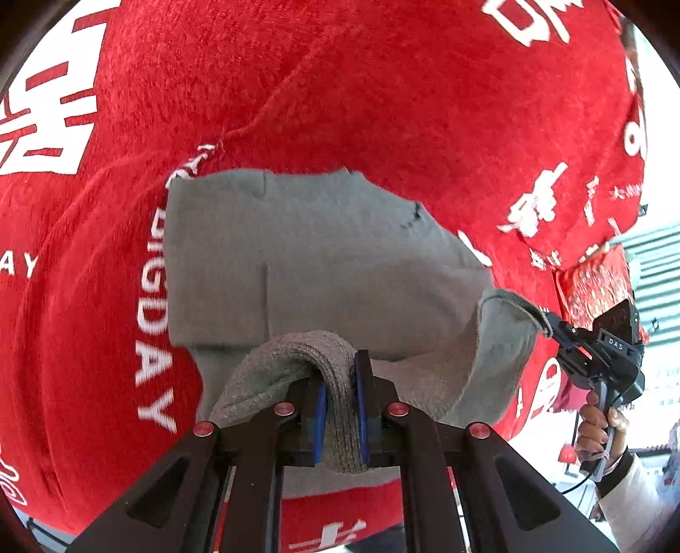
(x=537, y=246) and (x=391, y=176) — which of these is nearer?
(x=391, y=176)

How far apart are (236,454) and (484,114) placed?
370 millimetres

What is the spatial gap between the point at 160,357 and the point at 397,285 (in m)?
0.26

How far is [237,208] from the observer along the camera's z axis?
230mm

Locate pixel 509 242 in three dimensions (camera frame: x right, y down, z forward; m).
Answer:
(0.415, -0.111, 0.537)

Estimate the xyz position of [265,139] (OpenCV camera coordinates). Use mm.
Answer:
(-80, -162, 246)

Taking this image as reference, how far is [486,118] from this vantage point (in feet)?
0.77

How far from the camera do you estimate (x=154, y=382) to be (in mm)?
165

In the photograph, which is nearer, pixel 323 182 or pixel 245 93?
pixel 245 93

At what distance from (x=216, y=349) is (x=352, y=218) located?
0.21 m

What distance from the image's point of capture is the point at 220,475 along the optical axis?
0.06 m

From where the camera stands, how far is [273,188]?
25.9cm

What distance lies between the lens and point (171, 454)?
0.174 feet

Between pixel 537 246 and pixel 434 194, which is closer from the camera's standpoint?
pixel 434 194

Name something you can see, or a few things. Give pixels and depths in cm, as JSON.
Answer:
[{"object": "red printed cloth", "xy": [383, 85], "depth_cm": 19.6}, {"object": "grey garment", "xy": [323, 255], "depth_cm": 26.8}]

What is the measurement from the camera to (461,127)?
0.818 feet

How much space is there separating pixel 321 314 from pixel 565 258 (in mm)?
912

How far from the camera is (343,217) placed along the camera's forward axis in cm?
30.4
